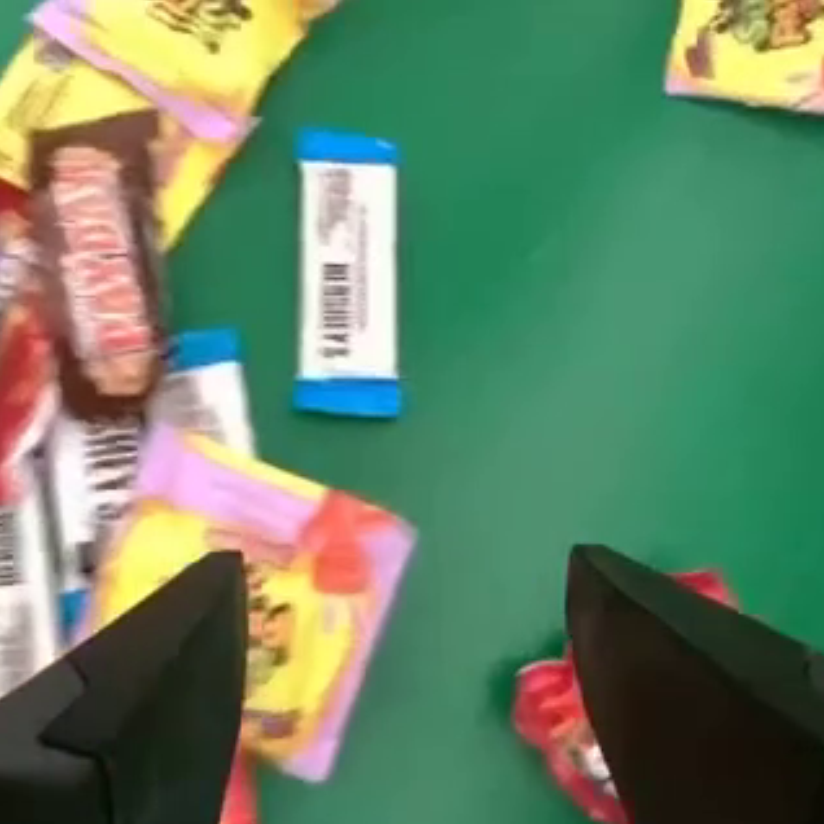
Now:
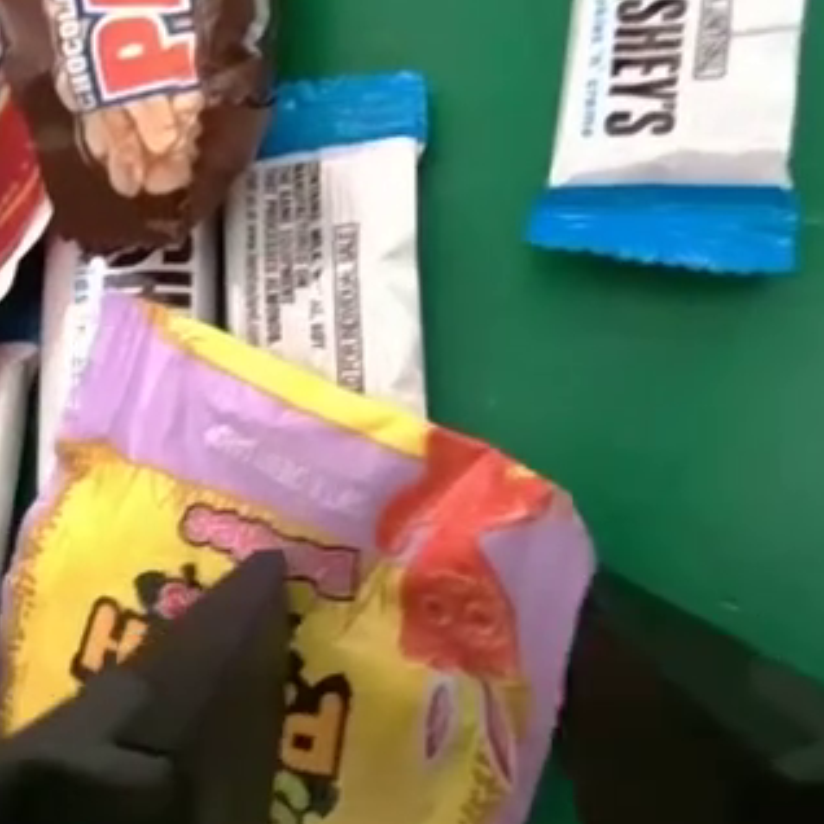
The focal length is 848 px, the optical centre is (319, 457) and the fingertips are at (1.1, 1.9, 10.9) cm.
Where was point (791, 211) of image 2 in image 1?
[398, 388]
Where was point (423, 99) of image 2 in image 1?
[237, 343]
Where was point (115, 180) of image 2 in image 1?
[105, 389]
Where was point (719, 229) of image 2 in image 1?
[372, 397]
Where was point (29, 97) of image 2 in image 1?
[54, 349]
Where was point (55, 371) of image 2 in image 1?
[66, 482]
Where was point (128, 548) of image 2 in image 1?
[174, 552]
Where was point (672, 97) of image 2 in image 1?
[347, 340]
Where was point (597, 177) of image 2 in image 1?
[321, 375]
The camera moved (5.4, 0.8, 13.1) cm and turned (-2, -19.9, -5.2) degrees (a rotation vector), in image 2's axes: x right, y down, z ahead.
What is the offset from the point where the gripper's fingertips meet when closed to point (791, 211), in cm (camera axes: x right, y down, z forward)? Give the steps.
In image 1: (398, 388)
Lens distortion: small
With the camera's turn undone = (398, 388) rotated by (2, 19.9, 5.2) degrees = (727, 372)
Shift in y = 372 - 211 = 161 px
Pixels from centre = 372 - 457 = -85 px
Depth = (focal length * move down - pixels from centre * move ahead) / shift = (848 * 0.8 - (-85) * 13.1) / 161 = (678.4 - (-1113.5)) / 161 = 1791.9 / 161 = 11.1 cm
Right of the camera = (x - centre x) * depth / focal length = (791 - 319) * 11.1 / 848 = 6.2 cm
Down from the camera = (y - centre y) * depth / focal length = (211 - 457) * 11.1 / 848 = -3.2 cm
From the fingertips = (right, down, depth) - fingertips = (6.2, -3.2, 11.1) - (1.1, 1.9, 10.9) = (5.1, -5.1, 0.2) cm
Would the fingertips close on that exact spot? no
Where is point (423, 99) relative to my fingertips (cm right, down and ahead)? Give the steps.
In image 1: (237, 343)
Lens distortion: small
With the camera's turn undone = (237, 343) rotated by (2, 19.9, 5.2) degrees = (549, 315)
Shift in y = 315 - 99 = 216 px
Pixels from centre = 315 - 457 = -142 px
Depth = (focal length * move down - pixels from centre * move ahead) / shift = (848 * 0.8 - (-142) * 13.1) / 216 = (678.4 - (-1860.2)) / 216 = 2538.6 / 216 = 11.8 cm
Right of the camera = (x - centre x) * depth / focal length = (423 - 319) * 11.8 / 848 = 1.4 cm
Down from the camera = (y - centre y) * depth / focal length = (99 - 457) * 11.8 / 848 = -5.0 cm
From the fingertips = (right, down, depth) - fingertips = (1.4, -5.0, 11.8) - (1.1, 1.9, 10.9) = (0.3, -6.9, 0.9) cm
Would the fingertips close on that exact spot? no
